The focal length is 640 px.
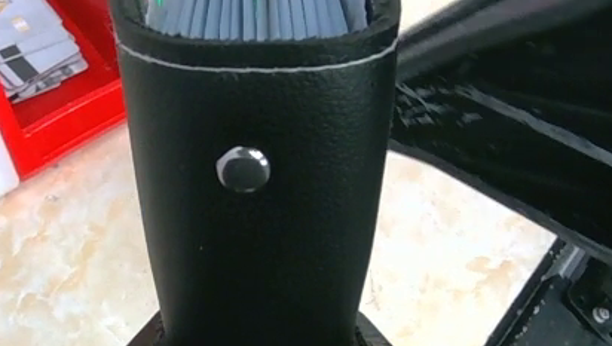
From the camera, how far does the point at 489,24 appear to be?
0.13 m

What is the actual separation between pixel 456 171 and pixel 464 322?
15.01 inches

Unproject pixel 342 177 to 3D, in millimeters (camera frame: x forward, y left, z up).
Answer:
(85, -5, -1)

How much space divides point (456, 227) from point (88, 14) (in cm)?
33.1

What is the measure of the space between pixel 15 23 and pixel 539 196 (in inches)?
14.70

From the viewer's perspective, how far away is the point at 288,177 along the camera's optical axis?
83mm

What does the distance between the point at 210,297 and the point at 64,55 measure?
375 millimetres

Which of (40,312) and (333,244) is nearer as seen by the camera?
(333,244)

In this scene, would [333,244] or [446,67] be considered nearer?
[333,244]

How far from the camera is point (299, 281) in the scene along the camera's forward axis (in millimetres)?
92

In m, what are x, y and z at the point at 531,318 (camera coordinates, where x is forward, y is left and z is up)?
(0.537, -0.187, -0.122)

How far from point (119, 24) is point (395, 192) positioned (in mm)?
465

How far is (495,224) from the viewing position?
1.859ft

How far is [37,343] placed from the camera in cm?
35.9

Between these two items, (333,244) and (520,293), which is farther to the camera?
(520,293)

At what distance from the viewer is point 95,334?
37.6 cm

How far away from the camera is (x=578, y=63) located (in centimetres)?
12.9

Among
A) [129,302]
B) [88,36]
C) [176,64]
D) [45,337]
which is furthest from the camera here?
[88,36]

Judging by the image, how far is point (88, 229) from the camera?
0.40 meters

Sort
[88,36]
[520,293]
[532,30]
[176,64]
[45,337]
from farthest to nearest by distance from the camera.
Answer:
[520,293]
[88,36]
[45,337]
[532,30]
[176,64]

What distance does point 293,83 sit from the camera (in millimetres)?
76

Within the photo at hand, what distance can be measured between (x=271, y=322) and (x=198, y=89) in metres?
0.04

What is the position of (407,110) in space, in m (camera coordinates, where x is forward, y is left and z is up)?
(0.154, -0.023, 0.014)
